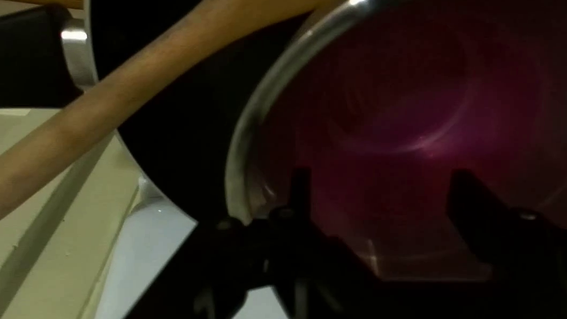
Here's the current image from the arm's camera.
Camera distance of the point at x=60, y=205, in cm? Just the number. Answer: 39.9
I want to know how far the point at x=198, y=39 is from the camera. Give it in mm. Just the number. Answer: 160
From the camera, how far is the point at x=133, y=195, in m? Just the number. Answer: 0.427
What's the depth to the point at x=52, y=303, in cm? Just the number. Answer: 32.5
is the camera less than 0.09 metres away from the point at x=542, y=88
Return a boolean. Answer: False
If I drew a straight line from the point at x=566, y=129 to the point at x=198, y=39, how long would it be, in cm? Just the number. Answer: 17.1
